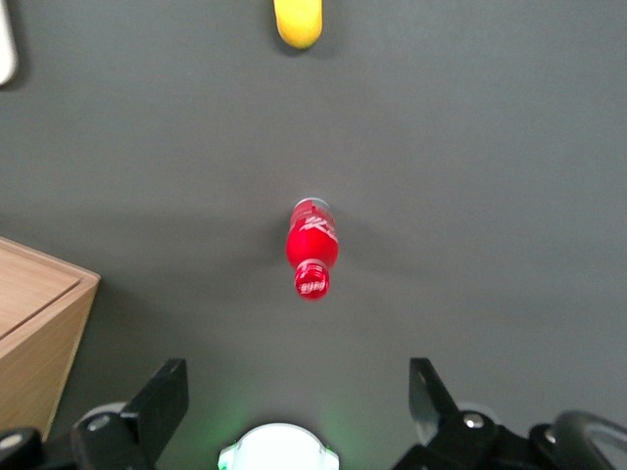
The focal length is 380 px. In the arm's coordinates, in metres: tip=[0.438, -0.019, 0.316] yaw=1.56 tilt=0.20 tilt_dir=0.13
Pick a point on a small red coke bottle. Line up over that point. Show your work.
Small red coke bottle: pixel (312, 249)
Going straight down, the gripper lands at: (303, 195)
Gap right in the picture ≈ 0.009 m
Gap up in the picture ≈ -0.015 m
Picture right, in the arm's axes = (cos(yaw), sin(yaw)) = (cos(1.56), sin(1.56)) = (0.011, 1.000)
Picture up, in the arm's axes = (-sin(yaw), cos(yaw)) = (-1.000, 0.011)
Move = gap right · picture right + gap up · picture up = 0.009 · (0.011, 1.000) + (-0.015) · (-1.000, 0.011) = (0.015, 0.009) m
Goal = tip + move = (0.438, -0.019) + (0.015, 0.009) = (0.453, -0.010) m
Distance to move = √(0.015² + 0.009²) = 0.017 m
Lined up before moving (within 0.02 m)? 0.017 < 0.02, so yes
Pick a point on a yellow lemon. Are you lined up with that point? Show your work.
Yellow lemon: pixel (299, 17)
Going straight down, the gripper lands at: (303, 195)
Gap right in the picture ≈ 0.003 m
Gap up in the picture ≈ 0.183 m
Picture right, in the arm's axes = (cos(yaw), sin(yaw)) = (cos(1.56), sin(1.56)) = (0.011, 1.000)
Picture up, in the arm's axes = (-sin(yaw), cos(yaw)) = (-1.000, 0.011)
Move = gap right · picture right + gap up · picture up = 0.003 · (0.011, 1.000) + 0.183 · (-1.000, 0.011) = (-0.183, 0.005) m
Goal = tip + move = (0.438, -0.019) + (-0.183, 0.005) = (0.255, -0.014) m
Distance to move = √((-0.183)² + 0.005²) = 0.183 m
Lined up (within 0.02 m)? 0.183 ≥ 0.02, so no
